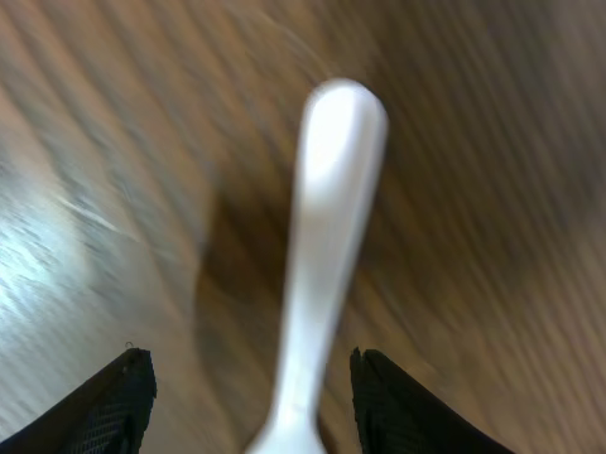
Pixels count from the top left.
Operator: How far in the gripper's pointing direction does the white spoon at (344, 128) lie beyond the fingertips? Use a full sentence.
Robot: Along the tool axis, the white spoon at (344, 128) sits beyond the tool tip by 49 mm.
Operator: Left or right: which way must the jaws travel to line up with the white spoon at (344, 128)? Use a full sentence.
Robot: Relative to my fingers, the white spoon at (344, 128) is on my right.
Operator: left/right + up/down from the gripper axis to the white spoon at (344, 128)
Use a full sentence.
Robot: It's 29 mm to the right and 46 mm up in the gripper's frame.
